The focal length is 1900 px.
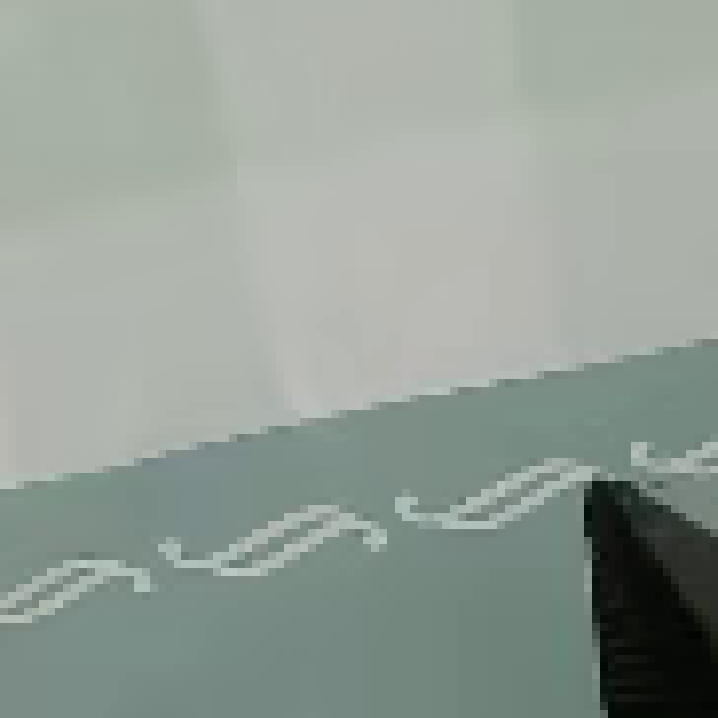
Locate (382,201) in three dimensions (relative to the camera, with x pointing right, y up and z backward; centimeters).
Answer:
(0.3, 2.2, -25.8)

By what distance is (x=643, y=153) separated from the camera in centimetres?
25.8

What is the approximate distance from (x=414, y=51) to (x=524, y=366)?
5.0cm

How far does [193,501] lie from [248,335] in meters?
0.028

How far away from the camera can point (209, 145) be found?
253 millimetres

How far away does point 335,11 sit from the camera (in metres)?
0.246

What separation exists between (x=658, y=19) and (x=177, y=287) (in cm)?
7.5

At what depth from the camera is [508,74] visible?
0.825ft

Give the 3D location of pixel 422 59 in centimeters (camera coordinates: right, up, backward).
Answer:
(0.8, 4.0, -25.0)

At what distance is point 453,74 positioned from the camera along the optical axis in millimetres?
251

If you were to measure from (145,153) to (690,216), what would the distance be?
0.075 m

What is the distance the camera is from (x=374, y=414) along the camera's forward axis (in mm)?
274

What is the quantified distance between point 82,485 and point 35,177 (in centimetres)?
4.8

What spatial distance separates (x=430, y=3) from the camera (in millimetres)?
246

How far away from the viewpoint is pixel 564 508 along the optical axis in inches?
11.14

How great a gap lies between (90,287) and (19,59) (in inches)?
1.34

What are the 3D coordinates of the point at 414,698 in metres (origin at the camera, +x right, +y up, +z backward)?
(0.008, -0.052, -0.297)

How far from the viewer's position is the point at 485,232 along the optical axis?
262 mm
